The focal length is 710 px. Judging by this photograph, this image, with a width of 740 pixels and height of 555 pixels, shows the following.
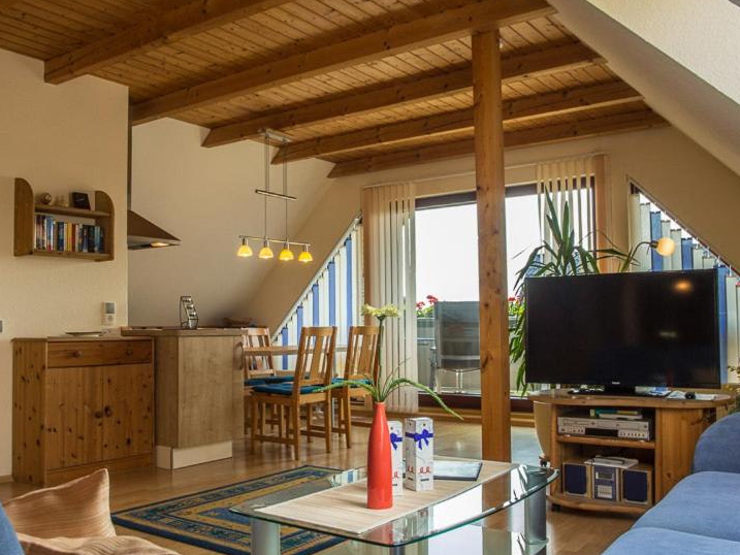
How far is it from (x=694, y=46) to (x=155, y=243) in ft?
15.8

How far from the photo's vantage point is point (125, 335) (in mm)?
5090

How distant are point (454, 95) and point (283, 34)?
1791mm

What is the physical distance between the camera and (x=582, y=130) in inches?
262

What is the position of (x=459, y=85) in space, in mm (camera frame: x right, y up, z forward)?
(696, 1494, 5567)

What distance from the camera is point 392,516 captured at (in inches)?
77.1

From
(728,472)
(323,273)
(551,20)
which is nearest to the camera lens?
(728,472)

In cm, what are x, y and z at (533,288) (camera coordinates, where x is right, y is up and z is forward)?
(93, -6, 405)

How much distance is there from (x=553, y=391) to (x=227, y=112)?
13.3 feet

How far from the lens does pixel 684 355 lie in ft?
12.4

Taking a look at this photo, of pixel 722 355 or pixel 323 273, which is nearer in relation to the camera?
pixel 722 355

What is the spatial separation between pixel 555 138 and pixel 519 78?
135 cm

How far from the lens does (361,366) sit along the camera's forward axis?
5.88 meters

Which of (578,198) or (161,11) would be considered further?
(578,198)

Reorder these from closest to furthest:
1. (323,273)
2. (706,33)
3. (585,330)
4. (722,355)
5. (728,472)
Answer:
(706,33) → (728,472) → (585,330) → (722,355) → (323,273)

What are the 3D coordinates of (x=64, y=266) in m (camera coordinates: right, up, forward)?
(-2.17, 0.08, 4.97)

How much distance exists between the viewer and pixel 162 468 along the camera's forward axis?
4.81 metres

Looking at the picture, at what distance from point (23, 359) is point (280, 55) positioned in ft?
9.08

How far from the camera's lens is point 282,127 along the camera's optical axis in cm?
661

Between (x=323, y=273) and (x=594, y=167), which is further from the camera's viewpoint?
(x=323, y=273)

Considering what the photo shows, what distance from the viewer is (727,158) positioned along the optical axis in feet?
15.9

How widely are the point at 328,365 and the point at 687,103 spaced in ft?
10.4

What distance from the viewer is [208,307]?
831cm
